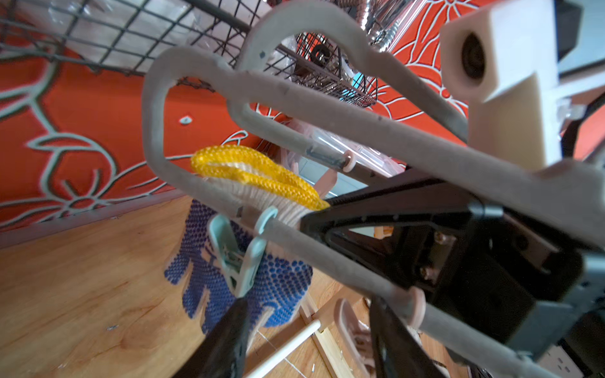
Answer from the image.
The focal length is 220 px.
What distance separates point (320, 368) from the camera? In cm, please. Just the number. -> 34.7
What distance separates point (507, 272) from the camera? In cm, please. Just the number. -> 8.7
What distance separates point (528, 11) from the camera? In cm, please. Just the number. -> 6.8
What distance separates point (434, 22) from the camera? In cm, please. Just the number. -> 61.8
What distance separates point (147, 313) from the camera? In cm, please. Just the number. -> 26.9
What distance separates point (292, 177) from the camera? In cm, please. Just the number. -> 11.5
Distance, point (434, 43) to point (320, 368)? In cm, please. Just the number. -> 81.6
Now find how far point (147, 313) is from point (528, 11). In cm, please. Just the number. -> 38.3
